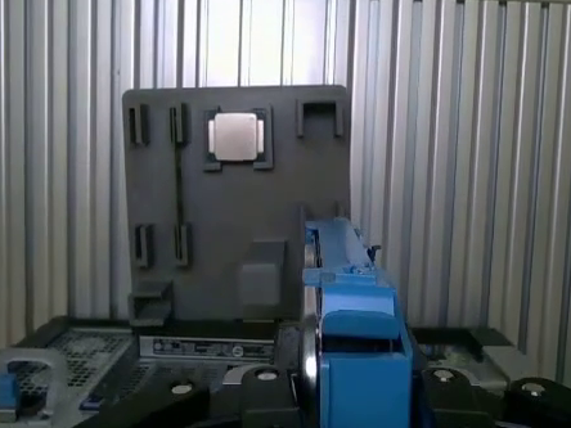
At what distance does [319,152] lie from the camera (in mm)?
463

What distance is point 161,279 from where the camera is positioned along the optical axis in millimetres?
480

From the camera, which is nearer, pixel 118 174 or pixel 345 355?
pixel 345 355

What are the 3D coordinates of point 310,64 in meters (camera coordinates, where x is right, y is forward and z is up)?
(0.023, 0.461, 0.137)

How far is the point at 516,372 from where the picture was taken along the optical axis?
389mm

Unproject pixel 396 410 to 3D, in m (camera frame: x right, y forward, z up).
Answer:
(0.025, 0.113, -0.043)

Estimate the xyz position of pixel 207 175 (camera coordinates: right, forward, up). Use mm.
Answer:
(-71, 466, 35)

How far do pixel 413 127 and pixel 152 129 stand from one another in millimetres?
240

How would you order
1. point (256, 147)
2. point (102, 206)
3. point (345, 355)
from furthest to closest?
point (102, 206), point (256, 147), point (345, 355)

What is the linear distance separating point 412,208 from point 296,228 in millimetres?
110

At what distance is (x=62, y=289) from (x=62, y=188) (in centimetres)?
9.7

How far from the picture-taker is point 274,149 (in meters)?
0.46

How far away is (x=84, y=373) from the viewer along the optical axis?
40.2 centimetres

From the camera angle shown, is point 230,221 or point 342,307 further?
point 230,221

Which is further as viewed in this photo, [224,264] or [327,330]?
[224,264]

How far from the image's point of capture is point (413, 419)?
0.12 m

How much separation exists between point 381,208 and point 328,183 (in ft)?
0.18

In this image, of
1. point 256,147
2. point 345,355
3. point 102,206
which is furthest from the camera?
point 102,206

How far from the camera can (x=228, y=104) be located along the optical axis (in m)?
0.46

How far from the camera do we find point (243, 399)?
0.11 meters

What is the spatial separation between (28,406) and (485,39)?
470 millimetres

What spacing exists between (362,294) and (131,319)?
14.29 inches

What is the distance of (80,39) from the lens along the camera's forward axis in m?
0.46
